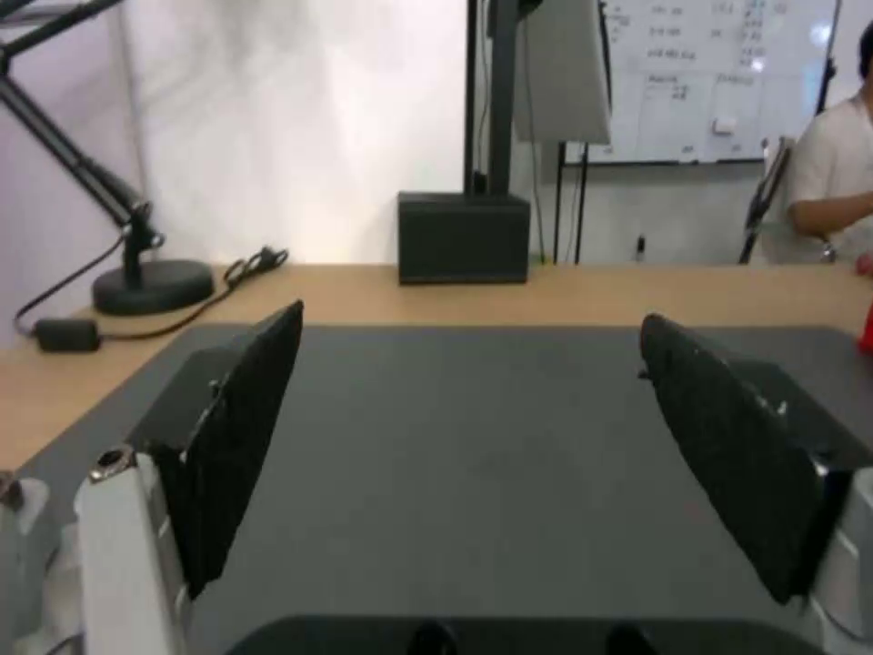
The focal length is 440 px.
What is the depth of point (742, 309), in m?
0.598
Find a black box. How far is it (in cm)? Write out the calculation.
Location: (456, 239)
Endpoints: (398, 237), (528, 237)
Size in pixels = 528 − 398 = 130 px
Real size ≈ 19.5 cm
Depth = focal length × real size ÷ size in pixels = 440 × 19.5 ÷ 130 = 66.0 cm
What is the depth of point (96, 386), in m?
0.408
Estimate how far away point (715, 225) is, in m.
3.119
